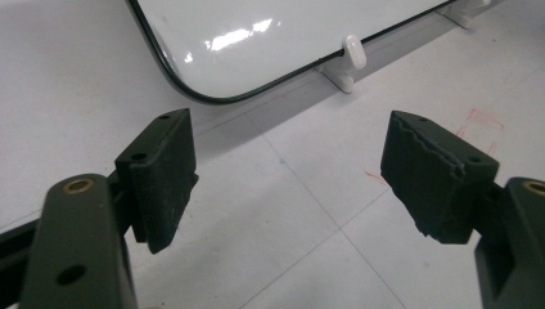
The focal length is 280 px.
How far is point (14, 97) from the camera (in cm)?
16.9
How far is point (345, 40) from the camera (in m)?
0.18
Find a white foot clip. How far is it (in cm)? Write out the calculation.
Pixel: (339, 67)
Endpoints: (333, 82), (363, 47)
Span in the image = sqrt((363 - 333)^2 + (82 - 47)^2) = 46 px
Real span: about 3.2 cm
Distance from the camera = focal length * real span / span in the image = 280 * 3.2 / 46 = 19.5 cm
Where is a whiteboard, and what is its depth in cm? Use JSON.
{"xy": [232, 45], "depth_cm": 14.4}
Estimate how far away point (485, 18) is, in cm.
28.7
